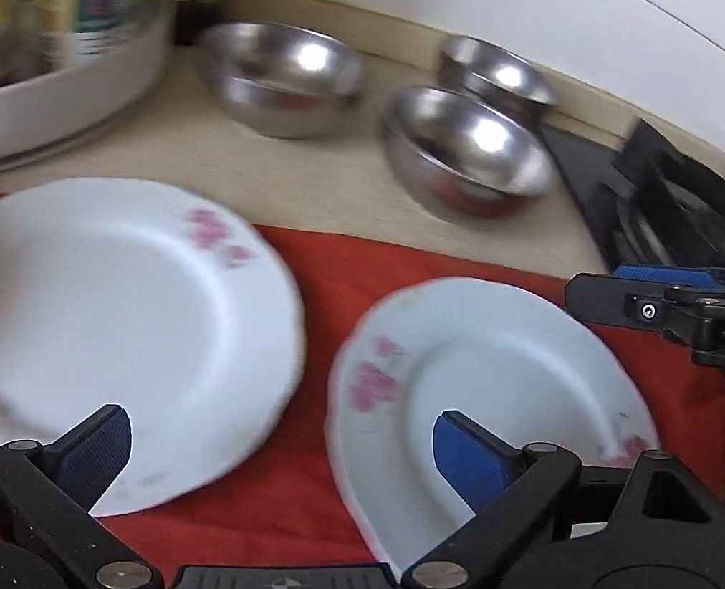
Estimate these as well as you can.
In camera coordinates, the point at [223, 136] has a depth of 33 centimeters.
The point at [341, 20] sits 47 centimeters from the camera.
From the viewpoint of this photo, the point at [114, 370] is 19 centimeters away.
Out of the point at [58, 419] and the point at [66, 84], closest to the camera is the point at [58, 419].
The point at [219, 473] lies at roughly 17 centimeters from the camera.
